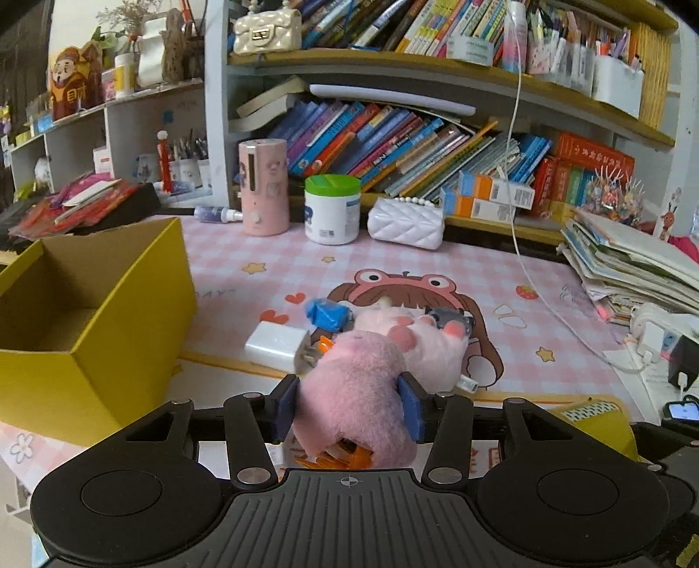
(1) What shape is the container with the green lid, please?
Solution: Cylindrical, like a short jar
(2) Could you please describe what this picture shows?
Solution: A black gripper is at a cluttered desk with a pink patterned cover, fluffy pink items in the middle, a yellow box on the left and shelves full of books behind.
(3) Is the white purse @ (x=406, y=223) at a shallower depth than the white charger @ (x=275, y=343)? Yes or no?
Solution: no
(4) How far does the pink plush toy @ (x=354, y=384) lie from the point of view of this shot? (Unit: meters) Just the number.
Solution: 0.126
